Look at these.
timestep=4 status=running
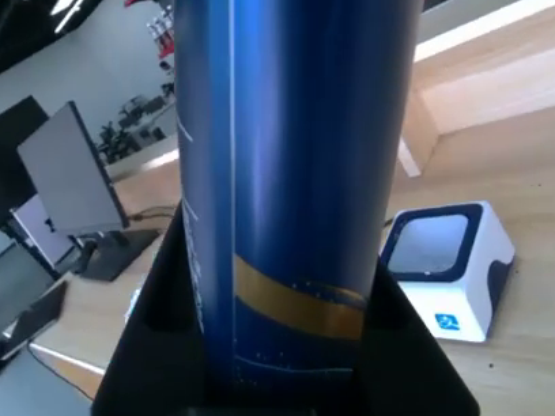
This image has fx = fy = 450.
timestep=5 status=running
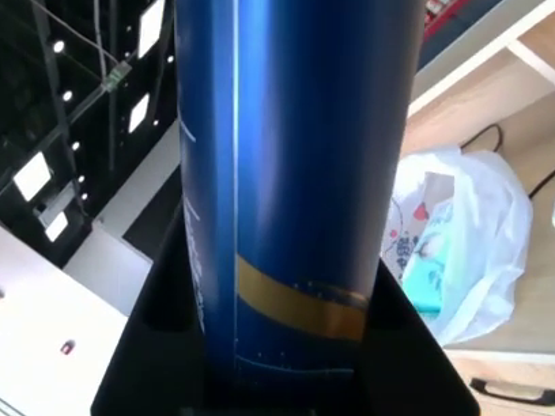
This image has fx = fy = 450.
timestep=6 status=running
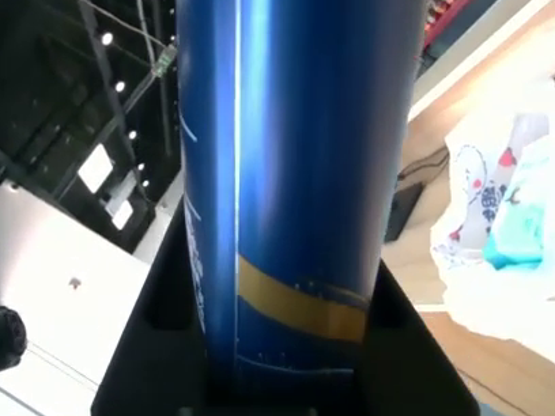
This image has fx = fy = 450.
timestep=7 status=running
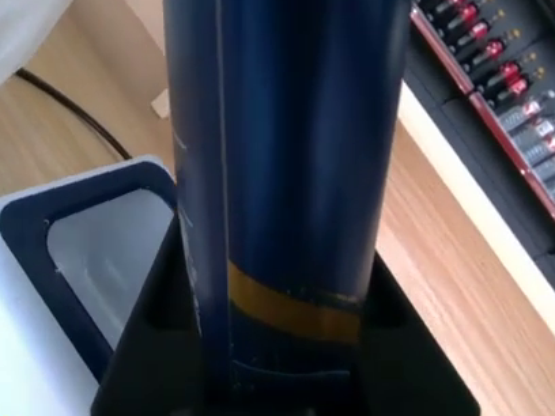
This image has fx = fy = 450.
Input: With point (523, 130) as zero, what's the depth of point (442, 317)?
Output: About -48.3 inches
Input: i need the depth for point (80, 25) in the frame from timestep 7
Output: About 15.0 inches
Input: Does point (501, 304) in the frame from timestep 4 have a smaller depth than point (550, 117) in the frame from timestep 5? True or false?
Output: True
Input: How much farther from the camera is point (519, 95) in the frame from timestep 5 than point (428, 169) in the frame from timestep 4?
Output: 7.7 inches
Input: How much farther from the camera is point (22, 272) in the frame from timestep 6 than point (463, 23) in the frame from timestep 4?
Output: 134.8 inches
